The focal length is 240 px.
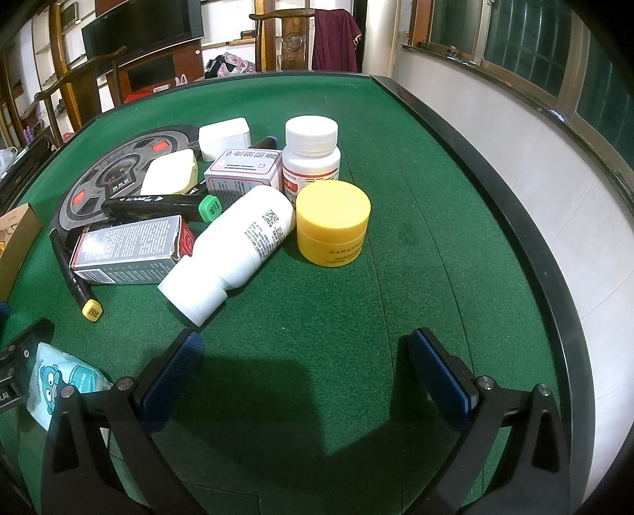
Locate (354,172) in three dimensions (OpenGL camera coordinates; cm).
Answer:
(4.2, 7.7, -19.9)

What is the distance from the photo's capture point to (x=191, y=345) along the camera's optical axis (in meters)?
0.096

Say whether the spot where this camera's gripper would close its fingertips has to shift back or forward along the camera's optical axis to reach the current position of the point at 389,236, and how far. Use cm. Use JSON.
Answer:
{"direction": "forward", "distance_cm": 2.6}

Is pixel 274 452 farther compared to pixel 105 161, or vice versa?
pixel 105 161

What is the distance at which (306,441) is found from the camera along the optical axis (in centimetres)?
8.7

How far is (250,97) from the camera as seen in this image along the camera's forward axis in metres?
0.344

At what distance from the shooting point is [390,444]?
84 mm

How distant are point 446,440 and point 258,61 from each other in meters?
2.231

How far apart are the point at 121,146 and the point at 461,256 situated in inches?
17.42

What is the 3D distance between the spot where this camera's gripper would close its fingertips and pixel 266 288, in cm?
3.1

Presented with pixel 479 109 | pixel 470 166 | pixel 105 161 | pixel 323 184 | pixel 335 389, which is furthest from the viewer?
pixel 479 109

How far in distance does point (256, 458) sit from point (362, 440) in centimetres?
4.8

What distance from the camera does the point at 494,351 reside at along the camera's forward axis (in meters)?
0.105

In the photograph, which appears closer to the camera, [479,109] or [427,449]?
[427,449]

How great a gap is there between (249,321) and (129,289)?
0.088 meters

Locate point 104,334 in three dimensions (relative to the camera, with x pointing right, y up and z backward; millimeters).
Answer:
(-126, -46, -110)

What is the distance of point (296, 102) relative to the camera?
1.043 ft

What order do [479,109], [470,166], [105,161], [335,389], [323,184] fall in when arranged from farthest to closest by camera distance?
[479,109]
[105,161]
[470,166]
[323,184]
[335,389]

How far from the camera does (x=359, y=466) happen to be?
0.257 feet

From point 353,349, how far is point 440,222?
120 millimetres

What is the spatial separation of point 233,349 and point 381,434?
82 millimetres

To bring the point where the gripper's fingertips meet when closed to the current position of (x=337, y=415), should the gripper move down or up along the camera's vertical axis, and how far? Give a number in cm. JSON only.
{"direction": "down", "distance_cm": 3.3}

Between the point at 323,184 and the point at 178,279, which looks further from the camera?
the point at 323,184

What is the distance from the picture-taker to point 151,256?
111 millimetres

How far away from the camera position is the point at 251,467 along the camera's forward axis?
0.257 ft

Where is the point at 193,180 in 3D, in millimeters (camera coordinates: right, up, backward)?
(-88, 65, -174)

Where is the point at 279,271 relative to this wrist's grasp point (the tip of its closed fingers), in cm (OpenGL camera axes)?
(-1.5, 3.1, -1.0)
